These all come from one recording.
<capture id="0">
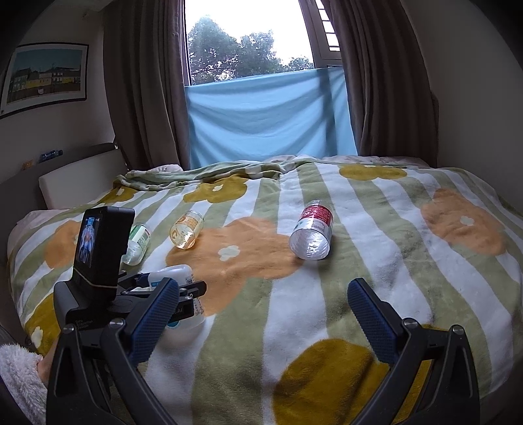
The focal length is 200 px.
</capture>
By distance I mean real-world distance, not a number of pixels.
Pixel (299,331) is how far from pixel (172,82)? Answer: 124.9 cm
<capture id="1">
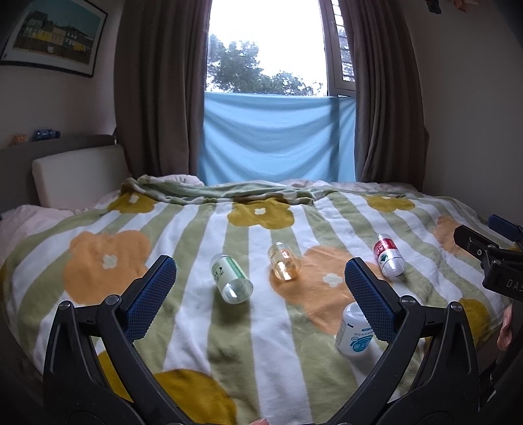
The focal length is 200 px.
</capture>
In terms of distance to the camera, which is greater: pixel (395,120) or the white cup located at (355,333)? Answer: Pixel (395,120)
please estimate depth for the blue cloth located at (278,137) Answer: 116.3 cm
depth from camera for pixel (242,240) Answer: 55.9 cm
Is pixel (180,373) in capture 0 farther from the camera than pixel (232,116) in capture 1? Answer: Nope
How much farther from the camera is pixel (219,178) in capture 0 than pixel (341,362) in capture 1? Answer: 52.8 cm
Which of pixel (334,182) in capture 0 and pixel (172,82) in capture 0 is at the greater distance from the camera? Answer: Pixel (172,82) in capture 0
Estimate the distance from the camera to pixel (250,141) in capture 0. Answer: 111.5 cm
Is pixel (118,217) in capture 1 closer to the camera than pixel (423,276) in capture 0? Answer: Nope
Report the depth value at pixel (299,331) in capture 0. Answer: 17.9 cm
